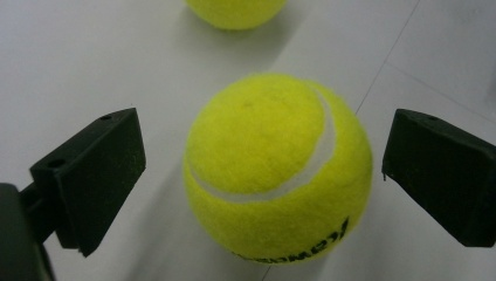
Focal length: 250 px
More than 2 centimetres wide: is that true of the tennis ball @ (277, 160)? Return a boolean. true
